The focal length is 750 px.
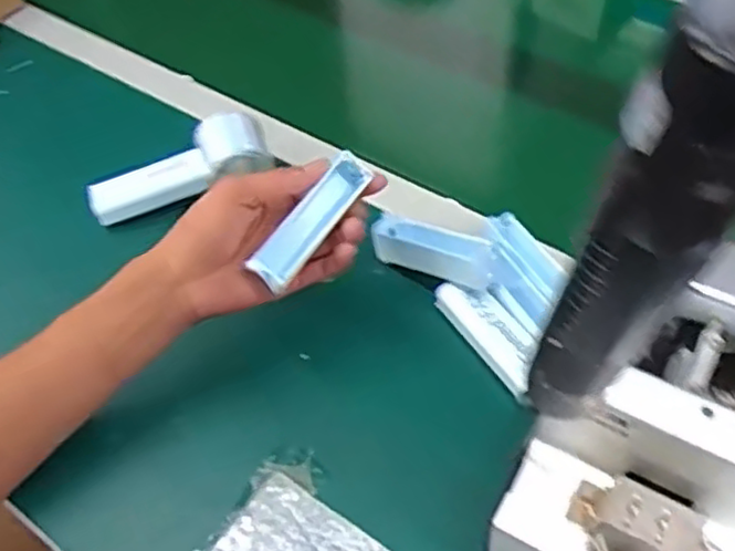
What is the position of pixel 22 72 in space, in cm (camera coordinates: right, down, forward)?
(-36.1, -21.3, 78.5)

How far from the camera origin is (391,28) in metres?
1.527

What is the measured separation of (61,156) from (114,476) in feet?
1.141

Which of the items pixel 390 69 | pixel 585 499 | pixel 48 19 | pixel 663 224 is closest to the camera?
pixel 663 224

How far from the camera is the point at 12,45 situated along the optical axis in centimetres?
81.1

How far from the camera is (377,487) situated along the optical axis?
1.580 feet

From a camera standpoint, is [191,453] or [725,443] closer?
[725,443]

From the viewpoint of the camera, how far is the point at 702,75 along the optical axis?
0.152m

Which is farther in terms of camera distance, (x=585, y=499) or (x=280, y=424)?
(x=280, y=424)

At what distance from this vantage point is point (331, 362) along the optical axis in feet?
1.772

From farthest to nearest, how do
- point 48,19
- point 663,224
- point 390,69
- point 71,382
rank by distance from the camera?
point 390,69
point 48,19
point 71,382
point 663,224

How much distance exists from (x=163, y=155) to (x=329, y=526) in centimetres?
34.8

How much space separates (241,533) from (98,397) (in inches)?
5.00

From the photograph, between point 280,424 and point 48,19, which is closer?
point 280,424

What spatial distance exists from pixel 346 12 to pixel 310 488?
1210 mm

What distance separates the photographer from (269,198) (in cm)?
50.2

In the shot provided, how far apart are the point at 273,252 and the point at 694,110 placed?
357 mm

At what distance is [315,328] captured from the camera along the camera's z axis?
1.823 feet

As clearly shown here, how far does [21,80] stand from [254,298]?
1.493 feet

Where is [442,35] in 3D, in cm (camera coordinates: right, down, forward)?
(15.5, -49.3, 153.3)

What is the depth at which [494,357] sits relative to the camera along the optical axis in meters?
0.520

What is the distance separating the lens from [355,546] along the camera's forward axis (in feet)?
1.484

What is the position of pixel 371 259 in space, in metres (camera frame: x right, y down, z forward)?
(0.004, -0.013, 0.590)
